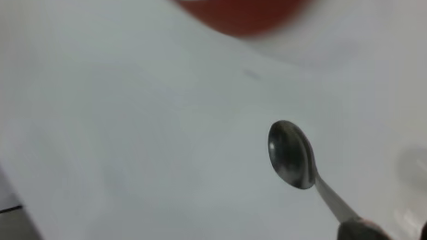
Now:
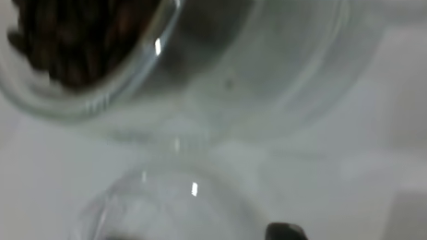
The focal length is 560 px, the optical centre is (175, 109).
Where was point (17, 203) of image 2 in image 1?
[327, 117]
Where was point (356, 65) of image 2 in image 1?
out of view
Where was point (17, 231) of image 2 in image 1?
[320, 137]
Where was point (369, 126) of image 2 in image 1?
out of view
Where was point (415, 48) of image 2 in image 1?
out of view
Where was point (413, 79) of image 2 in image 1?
out of view
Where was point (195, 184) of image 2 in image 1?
out of view
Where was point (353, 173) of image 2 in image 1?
out of view
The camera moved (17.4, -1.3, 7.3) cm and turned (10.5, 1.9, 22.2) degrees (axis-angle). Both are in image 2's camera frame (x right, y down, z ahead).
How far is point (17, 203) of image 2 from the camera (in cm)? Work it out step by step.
Match in image 1: (327, 117)
Lens distortion: small
With the camera's turn undone = (327, 117) rotated by (-10.5, -1.9, -22.2) degrees = (320, 163)
Shift in x = 320 - 17 = 303 px
Pixels from centre = 320 - 175 = 145 px
Depth = (focal length × move right - pixels from centre × move ahead) / shift = (560 × 17.4 - 145 × 7.3) / 303 = (9744 - 1058.5) / 303 = 8685.5 / 303 = 28.7 cm
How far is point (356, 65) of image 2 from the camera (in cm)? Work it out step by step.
Match in image 1: out of view, so can't triangulate
Depth by eye ≈ 17.4 cm
